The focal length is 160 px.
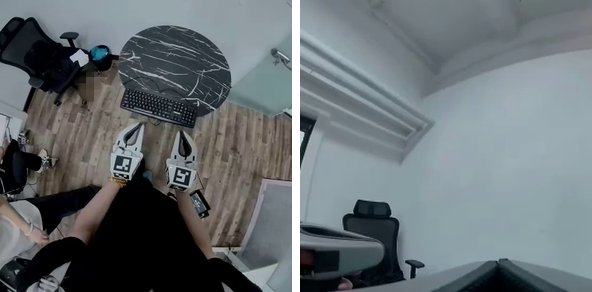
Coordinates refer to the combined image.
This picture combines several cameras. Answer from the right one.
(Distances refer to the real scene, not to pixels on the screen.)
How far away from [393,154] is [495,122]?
53.17 inches

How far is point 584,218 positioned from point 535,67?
1.373 meters

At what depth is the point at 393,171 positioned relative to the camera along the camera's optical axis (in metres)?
2.055

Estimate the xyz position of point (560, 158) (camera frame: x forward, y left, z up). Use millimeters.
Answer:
(871, -735, -55)

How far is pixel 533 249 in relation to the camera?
75.3 centimetres

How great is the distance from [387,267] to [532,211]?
53.18 inches

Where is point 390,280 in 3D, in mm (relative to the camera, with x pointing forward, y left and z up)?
(1104, 553, -1081)

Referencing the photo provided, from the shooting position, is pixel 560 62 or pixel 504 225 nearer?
pixel 504 225

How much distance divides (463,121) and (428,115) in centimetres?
61.8

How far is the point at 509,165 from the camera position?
1.103m

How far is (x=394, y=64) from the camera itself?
7.275ft

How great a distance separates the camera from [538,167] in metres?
0.952

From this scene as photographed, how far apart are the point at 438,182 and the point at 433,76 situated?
1.912 meters

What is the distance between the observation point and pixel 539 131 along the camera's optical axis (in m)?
1.051

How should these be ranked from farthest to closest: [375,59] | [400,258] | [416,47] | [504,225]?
1. [416,47]
2. [375,59]
3. [400,258]
4. [504,225]

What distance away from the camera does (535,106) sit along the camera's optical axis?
1.160m

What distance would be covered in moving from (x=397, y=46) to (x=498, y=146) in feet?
6.833

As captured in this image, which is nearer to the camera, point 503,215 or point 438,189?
point 503,215

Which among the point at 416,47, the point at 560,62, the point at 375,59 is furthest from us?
the point at 416,47

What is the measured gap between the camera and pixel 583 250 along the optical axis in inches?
21.58

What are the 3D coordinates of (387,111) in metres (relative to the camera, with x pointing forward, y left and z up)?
(1.829, 0.634, 0.372)

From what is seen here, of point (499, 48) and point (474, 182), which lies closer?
point (474, 182)

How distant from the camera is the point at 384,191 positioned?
189.9cm
